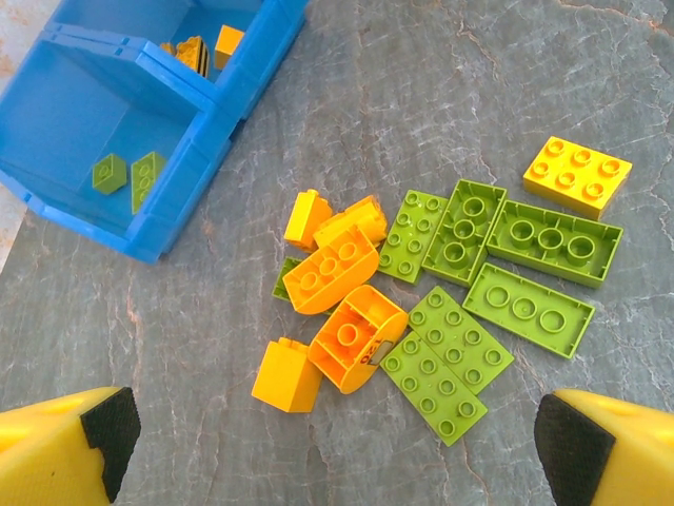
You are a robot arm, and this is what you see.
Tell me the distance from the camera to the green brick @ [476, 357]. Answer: about 24.5 cm
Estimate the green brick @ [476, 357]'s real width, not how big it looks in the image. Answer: about 3.1 cm
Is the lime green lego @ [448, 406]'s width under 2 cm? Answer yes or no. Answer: no
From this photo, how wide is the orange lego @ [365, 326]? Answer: about 4.3 cm
